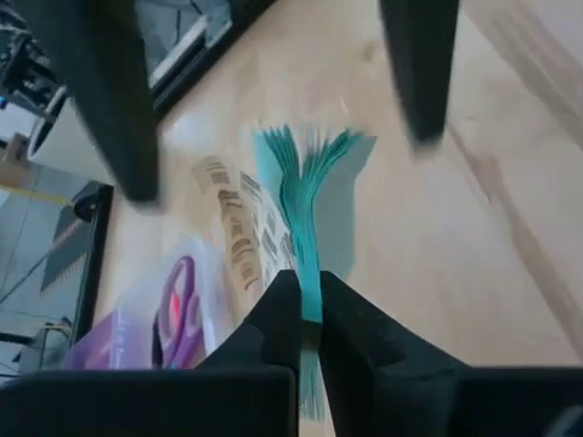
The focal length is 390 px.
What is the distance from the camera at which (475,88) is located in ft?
0.85

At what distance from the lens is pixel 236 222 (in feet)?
1.25

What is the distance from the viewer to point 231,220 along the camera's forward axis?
389 mm

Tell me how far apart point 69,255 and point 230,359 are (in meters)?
4.09

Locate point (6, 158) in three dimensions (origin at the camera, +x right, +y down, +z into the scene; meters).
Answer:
(-3.691, -0.780, 4.883)

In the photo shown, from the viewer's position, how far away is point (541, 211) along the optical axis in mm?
203

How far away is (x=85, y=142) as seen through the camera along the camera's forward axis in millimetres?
521

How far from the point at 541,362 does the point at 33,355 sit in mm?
3565

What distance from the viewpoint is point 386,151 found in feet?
0.95

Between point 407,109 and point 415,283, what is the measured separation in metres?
0.17

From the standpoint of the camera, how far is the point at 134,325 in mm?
386

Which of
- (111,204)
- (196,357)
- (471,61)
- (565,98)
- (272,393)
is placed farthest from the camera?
(111,204)

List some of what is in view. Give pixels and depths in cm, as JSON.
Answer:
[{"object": "small teal-edged packet", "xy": [300, 182], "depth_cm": 11.6}]

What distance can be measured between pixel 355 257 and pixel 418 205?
0.176 feet

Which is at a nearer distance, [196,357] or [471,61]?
[471,61]

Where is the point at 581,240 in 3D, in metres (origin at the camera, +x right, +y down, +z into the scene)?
(0.134, 0.010, 0.187)

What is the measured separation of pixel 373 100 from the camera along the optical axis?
0.32 m

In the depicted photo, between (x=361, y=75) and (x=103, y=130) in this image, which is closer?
(x=103, y=130)
